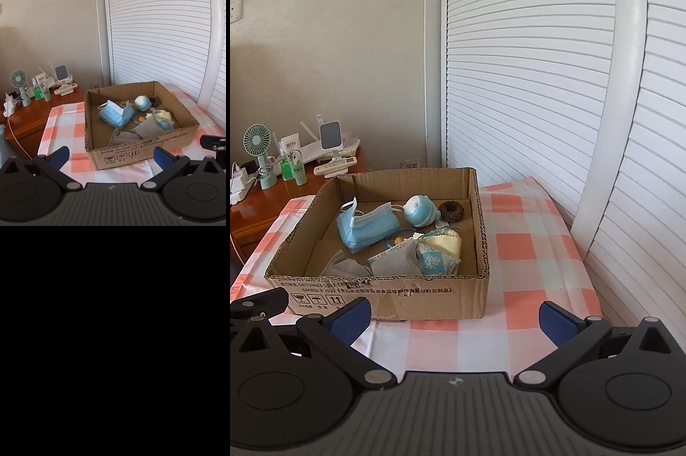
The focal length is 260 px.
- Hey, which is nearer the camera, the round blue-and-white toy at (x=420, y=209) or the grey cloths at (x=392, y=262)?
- The nearer one is the grey cloths.
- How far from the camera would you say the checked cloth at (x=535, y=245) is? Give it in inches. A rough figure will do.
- Looks like 15 in.
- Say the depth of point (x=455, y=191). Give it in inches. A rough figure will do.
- Point (x=455, y=191) sits about 18 in away.
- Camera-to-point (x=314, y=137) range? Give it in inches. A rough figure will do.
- Around 31 in.
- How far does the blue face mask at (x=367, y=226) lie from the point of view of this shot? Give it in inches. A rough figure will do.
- Roughly 13 in.
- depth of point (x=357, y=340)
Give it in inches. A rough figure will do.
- 10 in or so.
